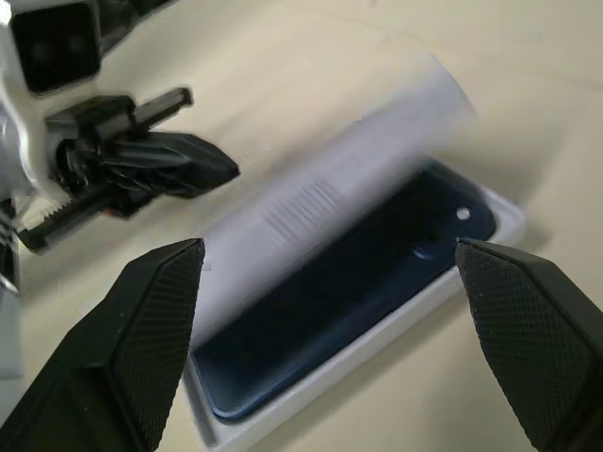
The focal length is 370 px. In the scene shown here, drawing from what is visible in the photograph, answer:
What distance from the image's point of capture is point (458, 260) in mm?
102

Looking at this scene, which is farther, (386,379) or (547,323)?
(386,379)

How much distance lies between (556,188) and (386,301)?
101mm

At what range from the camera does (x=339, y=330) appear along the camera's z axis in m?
0.163

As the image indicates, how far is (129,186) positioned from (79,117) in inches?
1.56

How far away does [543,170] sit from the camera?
7.36 inches

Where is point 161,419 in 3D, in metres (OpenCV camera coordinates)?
(-0.026, 0.037, 0.070)

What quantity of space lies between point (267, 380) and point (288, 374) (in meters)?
0.011

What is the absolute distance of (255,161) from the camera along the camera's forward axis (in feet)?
0.942

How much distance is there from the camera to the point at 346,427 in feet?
0.493

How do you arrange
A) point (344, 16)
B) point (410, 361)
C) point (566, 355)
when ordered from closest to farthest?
point (566, 355) → point (410, 361) → point (344, 16)

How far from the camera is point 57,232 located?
0.574 ft

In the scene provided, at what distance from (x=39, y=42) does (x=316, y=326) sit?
17.7 cm

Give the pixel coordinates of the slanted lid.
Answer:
(320, 202)

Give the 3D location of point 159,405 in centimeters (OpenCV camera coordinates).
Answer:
(-2.6, 3.4, 6.9)

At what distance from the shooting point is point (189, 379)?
7.21 inches

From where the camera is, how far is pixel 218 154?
16.7 centimetres

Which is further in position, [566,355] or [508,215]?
[508,215]
